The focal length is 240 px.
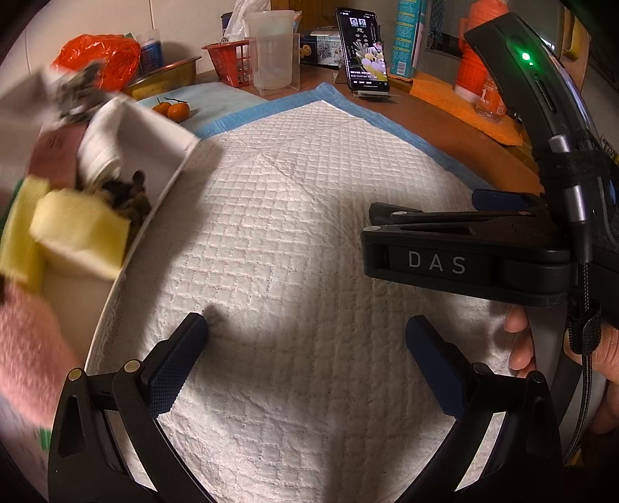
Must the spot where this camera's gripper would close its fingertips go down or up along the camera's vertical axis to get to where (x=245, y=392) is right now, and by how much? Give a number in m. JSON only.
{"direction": "down", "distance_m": 0.028}

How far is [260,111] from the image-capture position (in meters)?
0.253

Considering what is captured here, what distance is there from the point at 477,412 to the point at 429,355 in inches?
1.51

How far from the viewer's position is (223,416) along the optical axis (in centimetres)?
8.5

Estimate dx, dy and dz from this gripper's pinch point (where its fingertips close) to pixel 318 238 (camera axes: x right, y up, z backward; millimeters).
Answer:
(8, 44, -12)

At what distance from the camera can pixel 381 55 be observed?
0.893ft

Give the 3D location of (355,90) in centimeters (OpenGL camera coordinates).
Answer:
(7.5, 24.9, -29.8)

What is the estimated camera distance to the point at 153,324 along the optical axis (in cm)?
10.8

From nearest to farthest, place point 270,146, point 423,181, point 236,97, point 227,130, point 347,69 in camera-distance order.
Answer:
point 423,181, point 270,146, point 227,130, point 347,69, point 236,97

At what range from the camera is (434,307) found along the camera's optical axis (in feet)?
0.384

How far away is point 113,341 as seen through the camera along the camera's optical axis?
3.89 inches

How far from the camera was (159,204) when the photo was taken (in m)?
0.152

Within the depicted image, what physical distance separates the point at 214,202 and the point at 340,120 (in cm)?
17.7

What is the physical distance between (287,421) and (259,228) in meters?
0.111

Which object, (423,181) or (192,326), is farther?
(423,181)

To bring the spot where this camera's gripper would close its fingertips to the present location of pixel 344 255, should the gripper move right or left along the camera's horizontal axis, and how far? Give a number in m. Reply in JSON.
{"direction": "right", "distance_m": 0.022}

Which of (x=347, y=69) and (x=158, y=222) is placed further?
(x=347, y=69)

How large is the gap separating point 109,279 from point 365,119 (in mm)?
297

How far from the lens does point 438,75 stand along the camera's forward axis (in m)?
1.076

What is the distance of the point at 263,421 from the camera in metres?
0.085

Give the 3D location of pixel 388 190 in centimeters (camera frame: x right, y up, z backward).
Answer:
(6.2, 4.7, -17.0)

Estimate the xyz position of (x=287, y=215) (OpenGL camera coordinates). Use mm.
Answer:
(-12, 25, -155)

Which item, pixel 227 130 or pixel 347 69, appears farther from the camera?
pixel 347 69

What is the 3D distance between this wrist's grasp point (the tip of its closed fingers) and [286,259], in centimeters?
3.4

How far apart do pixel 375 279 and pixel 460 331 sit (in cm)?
5.9

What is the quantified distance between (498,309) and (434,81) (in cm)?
61.8

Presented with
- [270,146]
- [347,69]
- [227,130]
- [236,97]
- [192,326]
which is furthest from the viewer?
[236,97]
